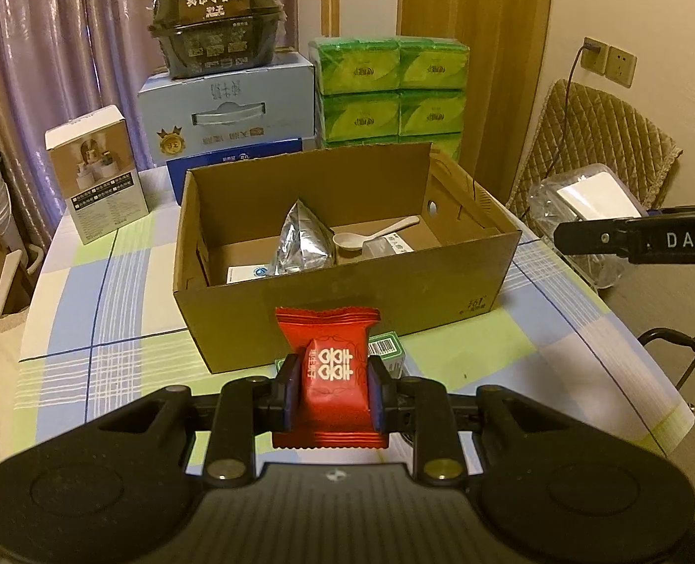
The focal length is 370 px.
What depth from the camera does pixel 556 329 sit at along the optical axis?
41.6 centimetres

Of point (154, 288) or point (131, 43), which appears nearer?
point (154, 288)

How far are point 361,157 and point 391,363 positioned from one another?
0.915ft

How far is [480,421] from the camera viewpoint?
90 millimetres

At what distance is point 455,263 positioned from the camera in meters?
0.345

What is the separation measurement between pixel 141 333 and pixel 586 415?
1.726 feet

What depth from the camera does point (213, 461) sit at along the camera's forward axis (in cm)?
6.2

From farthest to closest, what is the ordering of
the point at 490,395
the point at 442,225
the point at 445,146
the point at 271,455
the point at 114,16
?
the point at 114,16 → the point at 445,146 → the point at 442,225 → the point at 271,455 → the point at 490,395

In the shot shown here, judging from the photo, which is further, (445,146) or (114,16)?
(114,16)

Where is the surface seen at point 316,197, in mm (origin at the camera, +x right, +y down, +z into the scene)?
(-42, -116, 497)

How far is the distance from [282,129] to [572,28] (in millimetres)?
867

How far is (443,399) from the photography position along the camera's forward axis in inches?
3.59

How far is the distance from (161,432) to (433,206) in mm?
514

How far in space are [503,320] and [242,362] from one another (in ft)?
1.018

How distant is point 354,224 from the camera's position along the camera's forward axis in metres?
0.549

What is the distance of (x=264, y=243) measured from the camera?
514 mm

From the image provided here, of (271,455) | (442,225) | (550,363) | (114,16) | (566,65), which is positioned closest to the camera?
(271,455)

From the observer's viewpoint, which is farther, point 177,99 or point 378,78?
point 378,78

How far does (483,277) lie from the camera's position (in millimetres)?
377

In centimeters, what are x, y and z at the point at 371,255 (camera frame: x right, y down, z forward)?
(3.1, -3.4, 47.6)

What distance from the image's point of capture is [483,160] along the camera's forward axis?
1.020 metres

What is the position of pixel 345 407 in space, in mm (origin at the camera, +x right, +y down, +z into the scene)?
(-1, 47, 134)

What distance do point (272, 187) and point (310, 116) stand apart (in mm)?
172
